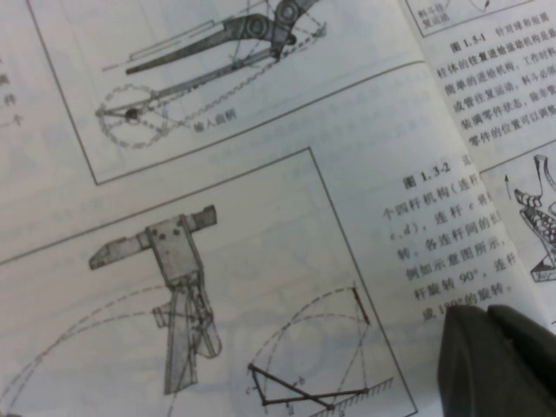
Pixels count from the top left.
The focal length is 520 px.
From the viewpoint of this shot, is the paper at (261, 217) under 300 millimetres away? (Y/N)
Answer: Y
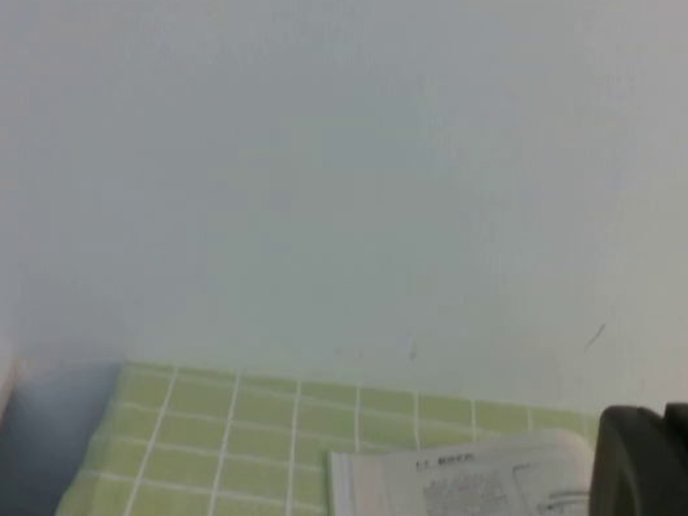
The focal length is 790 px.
From the viewpoint of this shot, is the spot at (651, 324) under 1000 millimetres away? (Y/N)
Answer: Y
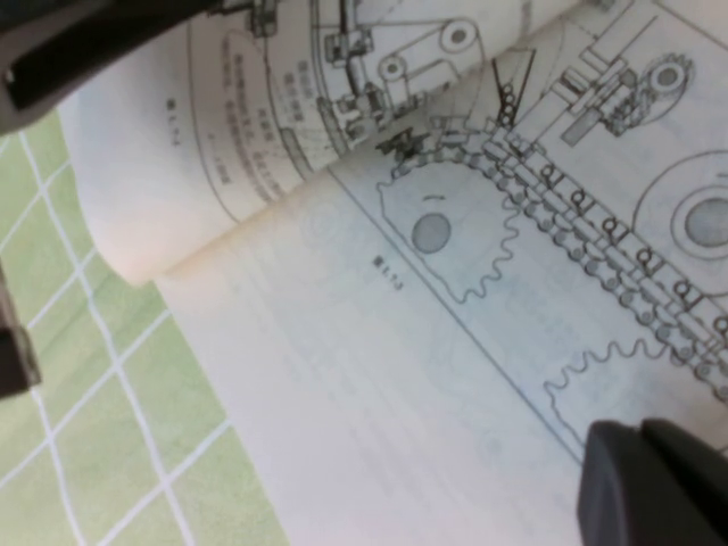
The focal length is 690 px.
From the viewpoint of this shot, is the spot at (593, 102) under 200 millimetres away? (Y/N)
Answer: Y
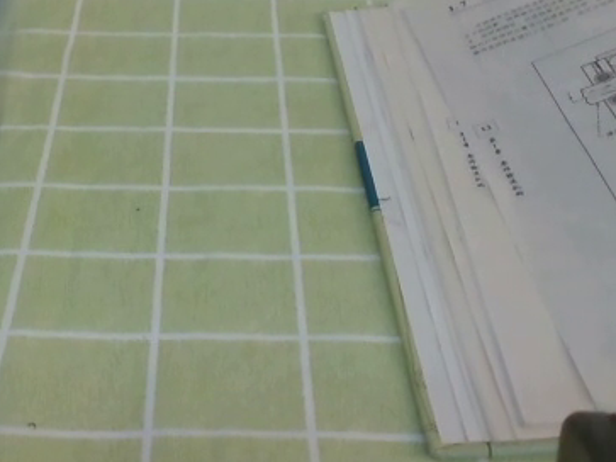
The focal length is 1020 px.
From the viewpoint of this shot, is the spot at (17, 109) under 200 millimetres away? (Y/N)
Answer: N
